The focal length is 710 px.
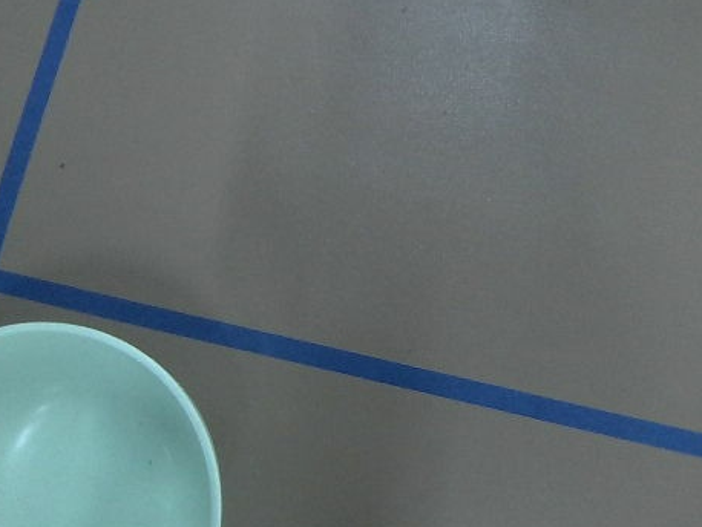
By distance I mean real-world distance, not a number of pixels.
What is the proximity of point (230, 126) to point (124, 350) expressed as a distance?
11.8 cm

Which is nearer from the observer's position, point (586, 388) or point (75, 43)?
point (586, 388)

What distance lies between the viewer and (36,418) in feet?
1.02

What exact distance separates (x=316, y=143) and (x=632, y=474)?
7.98 inches

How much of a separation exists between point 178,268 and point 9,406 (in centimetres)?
8.8

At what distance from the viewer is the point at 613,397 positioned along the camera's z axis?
1.023ft

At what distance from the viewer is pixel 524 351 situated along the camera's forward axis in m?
0.32

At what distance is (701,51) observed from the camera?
32.4cm

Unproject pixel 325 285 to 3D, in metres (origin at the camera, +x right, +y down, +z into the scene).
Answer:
(-0.011, 0.010, 0.320)

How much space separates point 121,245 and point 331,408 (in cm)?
12.0

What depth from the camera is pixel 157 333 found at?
0.32 metres

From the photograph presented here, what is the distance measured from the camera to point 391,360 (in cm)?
31.7

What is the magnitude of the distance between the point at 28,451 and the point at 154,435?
0.177 feet

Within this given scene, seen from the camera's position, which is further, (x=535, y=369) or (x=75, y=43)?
(x=75, y=43)

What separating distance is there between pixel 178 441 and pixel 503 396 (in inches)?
5.46

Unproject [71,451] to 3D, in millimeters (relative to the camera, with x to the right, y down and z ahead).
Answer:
(-120, 80, 312)

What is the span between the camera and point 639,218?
318 millimetres

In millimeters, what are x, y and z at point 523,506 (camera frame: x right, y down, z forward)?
(75, 105, 309)

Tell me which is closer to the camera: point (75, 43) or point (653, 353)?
point (653, 353)

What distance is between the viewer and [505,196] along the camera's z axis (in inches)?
12.65

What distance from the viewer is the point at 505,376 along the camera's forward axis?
0.31 meters
